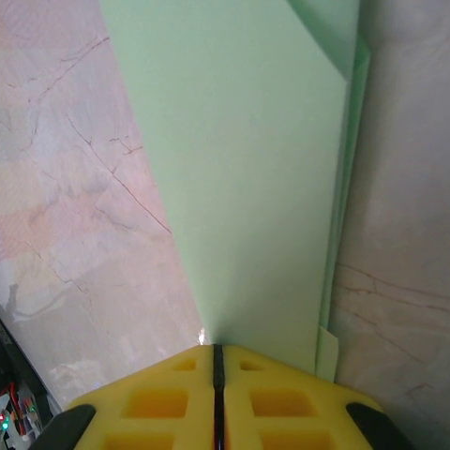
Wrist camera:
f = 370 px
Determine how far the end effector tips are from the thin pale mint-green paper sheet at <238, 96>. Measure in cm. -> 6.4 centimetres
